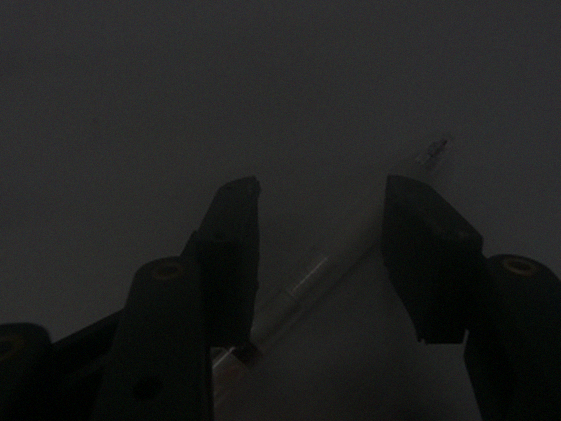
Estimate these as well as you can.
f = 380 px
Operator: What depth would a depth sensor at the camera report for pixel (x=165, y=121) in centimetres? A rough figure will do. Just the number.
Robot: 13
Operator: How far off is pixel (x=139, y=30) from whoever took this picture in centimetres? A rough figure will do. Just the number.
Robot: 14
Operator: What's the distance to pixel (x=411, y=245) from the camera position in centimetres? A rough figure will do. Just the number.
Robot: 8
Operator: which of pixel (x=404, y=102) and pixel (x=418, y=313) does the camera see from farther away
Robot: pixel (x=404, y=102)
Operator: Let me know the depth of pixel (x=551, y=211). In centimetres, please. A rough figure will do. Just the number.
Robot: 11
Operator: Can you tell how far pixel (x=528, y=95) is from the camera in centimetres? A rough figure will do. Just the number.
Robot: 12
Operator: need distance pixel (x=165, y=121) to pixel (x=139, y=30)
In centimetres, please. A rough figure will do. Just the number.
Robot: 4
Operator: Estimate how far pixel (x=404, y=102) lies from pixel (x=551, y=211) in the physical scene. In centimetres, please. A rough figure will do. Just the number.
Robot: 6
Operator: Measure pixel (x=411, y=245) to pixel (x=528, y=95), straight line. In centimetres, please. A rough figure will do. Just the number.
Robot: 8
